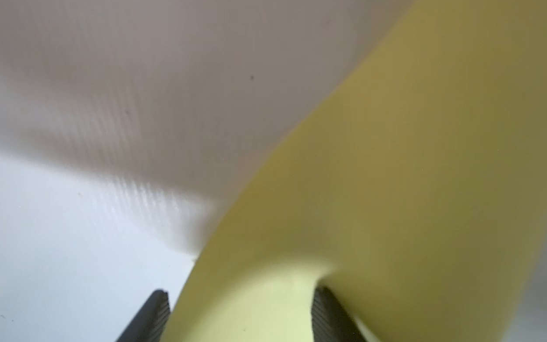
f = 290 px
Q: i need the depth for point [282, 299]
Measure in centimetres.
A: roughly 9.6 centimetres
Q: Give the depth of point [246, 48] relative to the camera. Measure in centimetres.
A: roughly 6.6 centimetres
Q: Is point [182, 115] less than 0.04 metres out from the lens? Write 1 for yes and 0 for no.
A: 0
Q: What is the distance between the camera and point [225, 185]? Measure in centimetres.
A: roughly 8.8 centimetres
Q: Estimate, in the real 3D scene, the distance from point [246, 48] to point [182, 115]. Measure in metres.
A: roughly 0.026 metres
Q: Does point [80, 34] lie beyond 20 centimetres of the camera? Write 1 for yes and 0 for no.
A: 0
